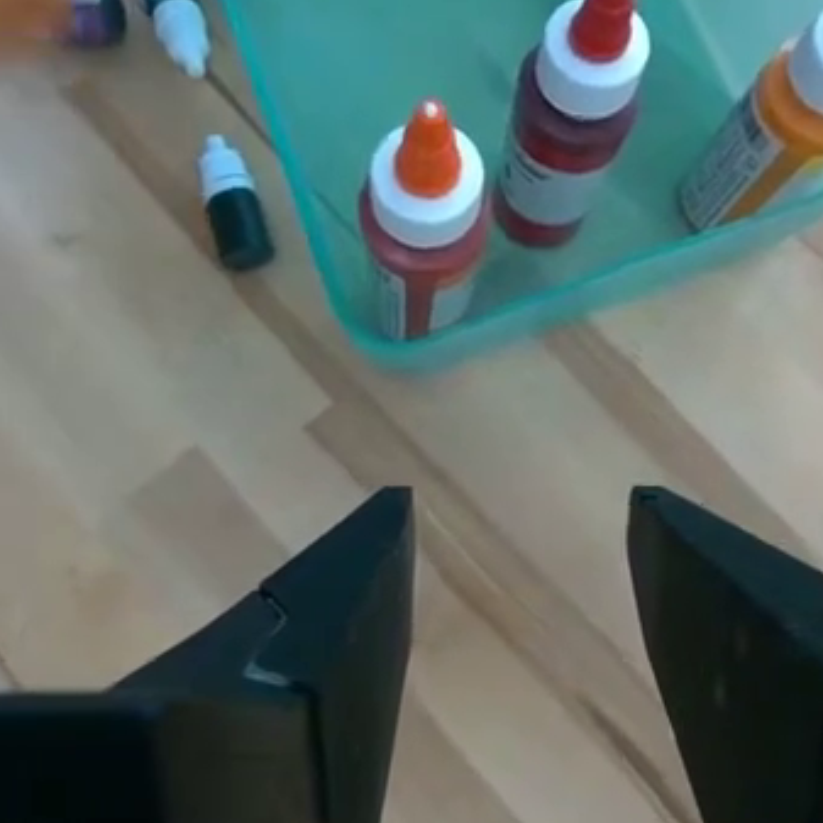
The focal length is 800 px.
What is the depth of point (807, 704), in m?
0.067
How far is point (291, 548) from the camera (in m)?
0.261
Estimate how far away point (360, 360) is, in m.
0.276
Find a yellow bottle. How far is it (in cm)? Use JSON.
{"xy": [804, 113], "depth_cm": 21.9}
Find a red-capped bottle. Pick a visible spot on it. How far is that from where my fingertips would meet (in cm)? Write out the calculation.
Where the fingertips would meet: at (540, 531), depth ≈ 10.9 cm
Red-capped bottle: at (577, 106), depth ≈ 20.4 cm
Forward = object depth - fingertip depth = 20.4 - 10.9 = 9.5 cm
Right of the fingertips ≈ 1.9 cm
Down from the fingertips ≈ -9.3 cm
Straight-line distance = sqrt(forward^2 + right^2 + down^2) = sqrt(9.5^2 + 1.9^2 + (-9.3)^2) = 13.4 cm
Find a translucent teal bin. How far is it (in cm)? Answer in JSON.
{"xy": [372, 32], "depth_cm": 30.3}
